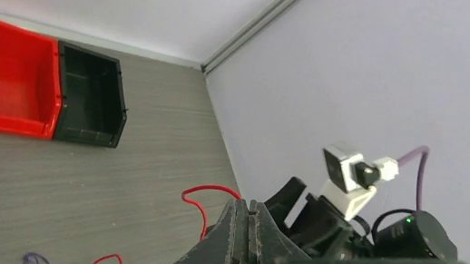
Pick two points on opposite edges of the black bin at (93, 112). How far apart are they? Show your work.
Real size ≈ 18.5 cm
Edges: (89, 143), (94, 52)
Apparent size = √((94 - 89)² + (143 - 52)²) = 91 px
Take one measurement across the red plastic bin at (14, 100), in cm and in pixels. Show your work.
Real size ≈ 18.2 cm
Edges: (11, 133), (21, 29)
Apparent size = √((21 - 11)² + (133 - 29)²) = 104 px
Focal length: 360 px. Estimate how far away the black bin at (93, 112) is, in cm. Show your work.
Depth = focal length · real size / apparent size = 360 · 18.5 / 91 = 73.2 cm
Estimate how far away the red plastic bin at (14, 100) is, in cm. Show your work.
Depth = focal length · real size / apparent size = 360 · 18.2 / 104 = 63.0 cm
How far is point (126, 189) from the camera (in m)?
0.721
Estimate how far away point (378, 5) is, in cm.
77.3
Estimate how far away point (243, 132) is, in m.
1.014
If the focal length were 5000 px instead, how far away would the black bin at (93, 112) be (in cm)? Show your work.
Depth = focal length · real size / apparent size = 5000 · 18.5 / 91 = 1016.5 cm
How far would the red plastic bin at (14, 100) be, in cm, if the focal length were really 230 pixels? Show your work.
Depth = focal length · real size / apparent size = 230 · 18.2 / 104 = 40.2 cm
